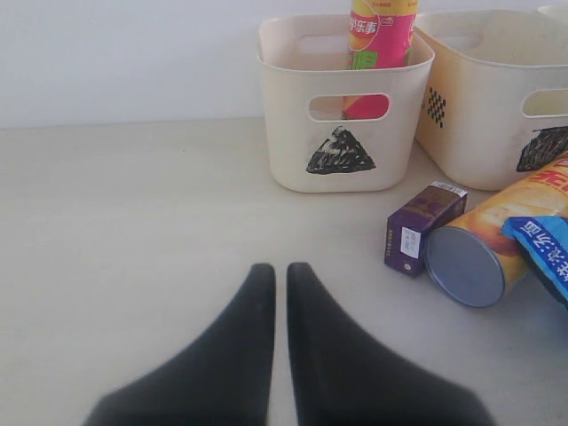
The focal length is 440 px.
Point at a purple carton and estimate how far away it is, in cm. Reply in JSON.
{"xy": [422, 227], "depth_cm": 35.6}
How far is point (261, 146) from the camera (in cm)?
59.8
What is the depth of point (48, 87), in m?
0.636
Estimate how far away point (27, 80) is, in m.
0.628
